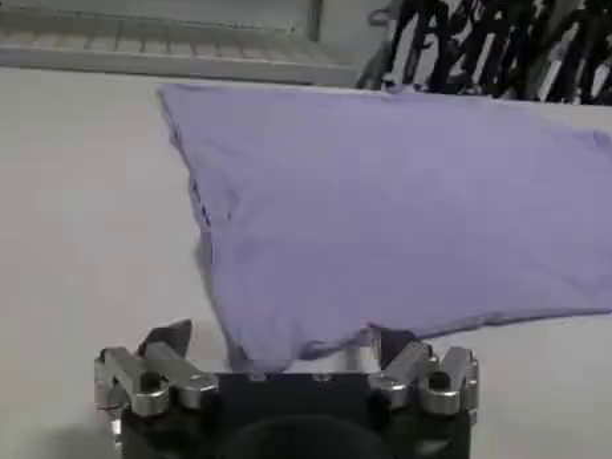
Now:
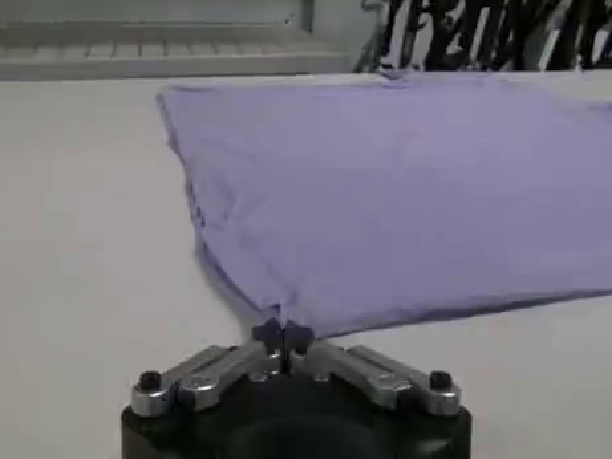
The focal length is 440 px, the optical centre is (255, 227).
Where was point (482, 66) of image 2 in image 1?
[483, 92]
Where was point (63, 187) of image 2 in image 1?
[46, 185]
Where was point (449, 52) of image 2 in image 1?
[452, 74]
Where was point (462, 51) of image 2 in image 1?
[466, 74]
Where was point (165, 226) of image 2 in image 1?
[150, 236]
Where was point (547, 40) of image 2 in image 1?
[549, 71]
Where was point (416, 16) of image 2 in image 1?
[422, 36]
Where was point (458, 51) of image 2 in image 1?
[462, 74]
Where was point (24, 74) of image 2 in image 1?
[21, 61]
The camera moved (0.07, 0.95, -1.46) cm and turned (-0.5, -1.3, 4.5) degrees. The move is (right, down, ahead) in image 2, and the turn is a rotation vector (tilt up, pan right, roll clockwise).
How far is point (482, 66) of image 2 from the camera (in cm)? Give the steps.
Same point in image 1: (483, 92)
Lens distortion: small
Corrected for the turn = (483, 92) rotated by (0.5, 1.3, -4.5) degrees = (485, 68)
Disparity in x = 485 - 482 = 3 px, too small to triangulate
Estimated depth ≈ 127.7 cm
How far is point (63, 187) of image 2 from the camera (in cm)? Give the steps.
Same point in image 1: (46, 185)
Lens distortion: small
Corrected for the turn = (46, 185) rotated by (0.5, 1.3, -4.5) degrees = (55, 198)
Disparity in y = 198 - 187 = 11 px
Pixels from centre = 198 - 227 = -29 px
Depth = (focal length × move down - pixels from centre × move ahead) / disparity = (440 × 0.95 - (-29) × (-1.46)) / 11 = (418 - 42.34) / 11 = 375.66 / 11 = 34.2 cm
